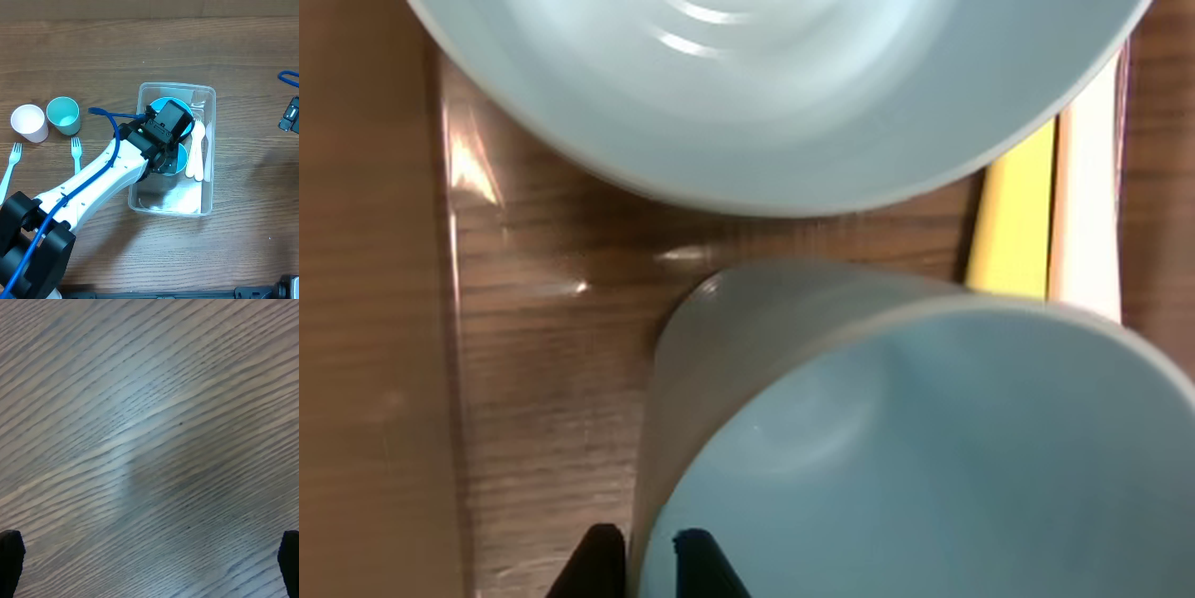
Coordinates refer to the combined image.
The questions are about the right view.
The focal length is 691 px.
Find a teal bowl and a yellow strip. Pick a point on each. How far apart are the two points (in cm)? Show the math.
Teal bowl: at (760, 34), depth ≈ 14.1 cm
Yellow strip: at (1013, 204), depth ≈ 15.7 cm
Gap across the image ≈ 6.9 cm
Depth gap = 15.7 - 14.1 = 1.6 cm
Straight-line distance = sqrt(gap across the image^2 + depth gap^2) = sqrt(6.9^2 + 1.6^2) = 7.1 cm
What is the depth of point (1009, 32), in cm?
11.9
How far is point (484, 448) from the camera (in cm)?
16.6
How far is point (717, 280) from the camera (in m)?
0.161
